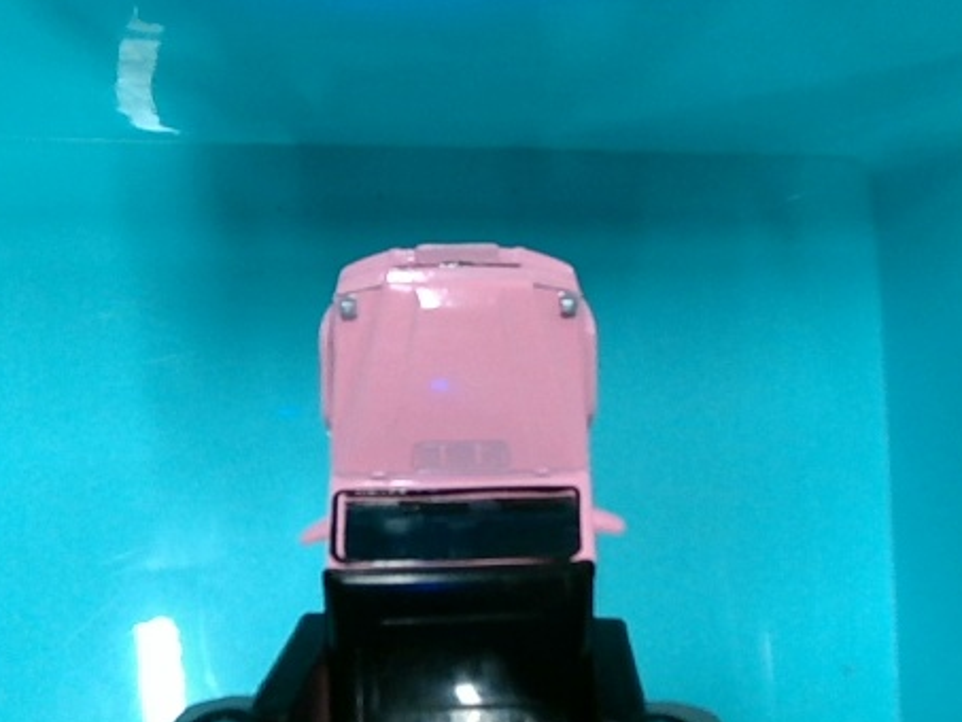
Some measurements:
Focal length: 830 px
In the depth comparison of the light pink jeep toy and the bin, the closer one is the light pink jeep toy.
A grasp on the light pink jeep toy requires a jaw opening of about 47 mm.
